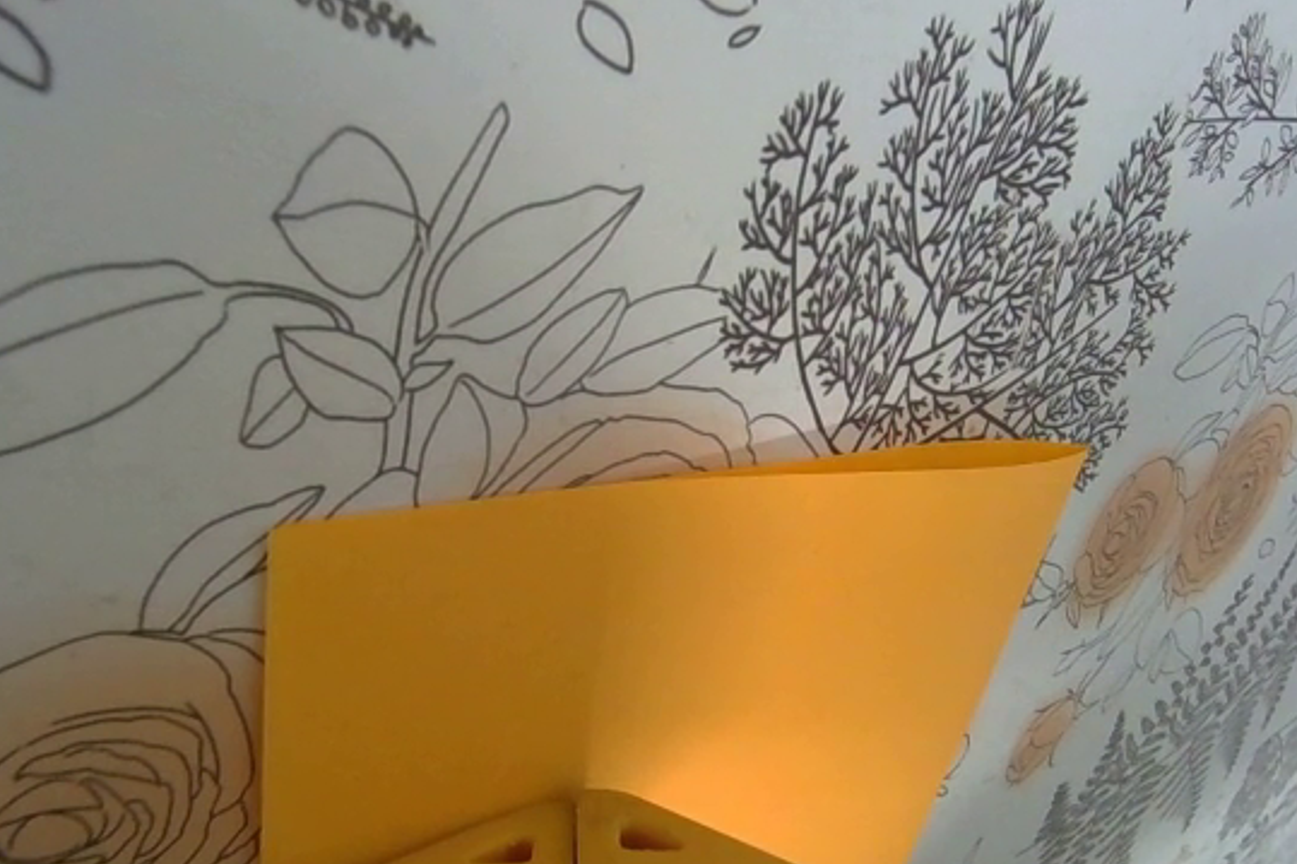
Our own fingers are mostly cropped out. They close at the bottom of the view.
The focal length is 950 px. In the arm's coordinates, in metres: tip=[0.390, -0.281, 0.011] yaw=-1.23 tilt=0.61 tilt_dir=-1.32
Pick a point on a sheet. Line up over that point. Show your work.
Sheet: pixel (638, 636)
Where the gripper would land: (566, 834)
Error right in the picture ≈ 0.007 m
Error up in the picture ≈ 0.022 m
Picture right, in the arm's axes = (cos(yaw), sin(yaw)) = (cos(-1.23), sin(-1.23)) = (0.334, -0.942)
Picture up, in the arm's axes = (-sin(yaw), cos(yaw)) = (0.942, 0.334)
Move = error right × picture right + error up × picture up = 0.007 × (0.334, -0.942) + 0.022 × (0.942, 0.334) = (0.023, 0.001) m
Goal = tip + move = (0.390, -0.281) + (0.023, 0.001) = (0.413, -0.280) m
Distance to move = √(0.023² + 0.001²) = 0.023 m
Already lined up (within 0.02 m)? 0.023 ≥ 0.02, so no
